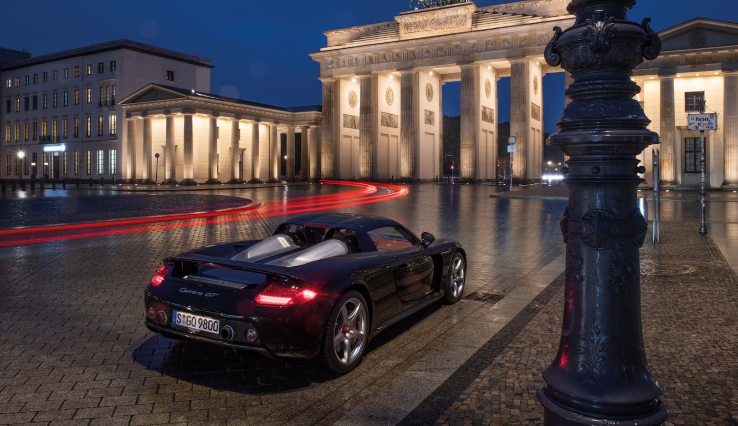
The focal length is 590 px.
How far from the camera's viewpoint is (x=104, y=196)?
2939 cm

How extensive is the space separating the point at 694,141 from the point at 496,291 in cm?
3875

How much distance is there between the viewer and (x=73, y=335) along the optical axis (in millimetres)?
5516

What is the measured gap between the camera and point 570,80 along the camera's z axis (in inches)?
1630

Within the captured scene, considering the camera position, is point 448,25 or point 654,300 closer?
point 654,300

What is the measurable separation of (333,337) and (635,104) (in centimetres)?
271

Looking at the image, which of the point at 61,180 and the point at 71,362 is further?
the point at 61,180

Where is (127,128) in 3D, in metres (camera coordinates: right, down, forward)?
(-25.10, -8.79, 60.91)

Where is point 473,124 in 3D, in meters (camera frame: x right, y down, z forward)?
(9.73, -8.28, 54.72)

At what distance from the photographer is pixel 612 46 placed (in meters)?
2.93

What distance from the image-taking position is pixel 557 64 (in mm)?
3113

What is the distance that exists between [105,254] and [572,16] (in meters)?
45.7

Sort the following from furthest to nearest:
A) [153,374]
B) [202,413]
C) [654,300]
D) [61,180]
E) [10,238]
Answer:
[61,180] → [10,238] → [654,300] → [153,374] → [202,413]

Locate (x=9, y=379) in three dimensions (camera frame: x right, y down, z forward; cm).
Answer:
(-268, 124, 436)

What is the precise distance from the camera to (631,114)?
9.57 feet

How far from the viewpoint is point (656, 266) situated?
367 inches

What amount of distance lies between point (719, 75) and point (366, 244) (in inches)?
1643

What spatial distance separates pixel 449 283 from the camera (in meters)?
6.82

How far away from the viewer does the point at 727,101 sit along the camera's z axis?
38500 millimetres

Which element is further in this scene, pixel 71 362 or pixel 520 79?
pixel 520 79

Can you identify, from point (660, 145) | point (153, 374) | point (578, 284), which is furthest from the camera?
point (660, 145)

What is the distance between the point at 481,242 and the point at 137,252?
702 centimetres

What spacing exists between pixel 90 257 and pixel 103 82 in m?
63.3
